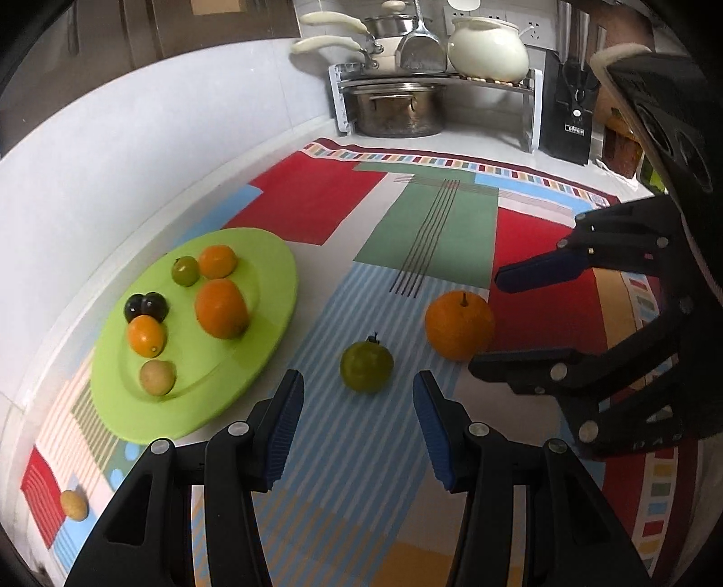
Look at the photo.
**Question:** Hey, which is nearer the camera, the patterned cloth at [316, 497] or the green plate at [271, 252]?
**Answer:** patterned cloth

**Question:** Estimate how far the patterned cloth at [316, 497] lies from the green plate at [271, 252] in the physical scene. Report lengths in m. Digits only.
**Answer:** 0.18

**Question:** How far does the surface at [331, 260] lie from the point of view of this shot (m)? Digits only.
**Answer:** 0.23

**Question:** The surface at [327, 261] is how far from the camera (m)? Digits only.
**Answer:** 0.23

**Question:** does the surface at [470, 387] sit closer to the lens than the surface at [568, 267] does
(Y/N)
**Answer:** N.

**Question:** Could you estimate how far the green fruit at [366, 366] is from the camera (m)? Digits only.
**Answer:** 0.14

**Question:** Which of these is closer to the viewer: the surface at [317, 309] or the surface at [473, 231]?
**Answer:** surface at [317, 309]

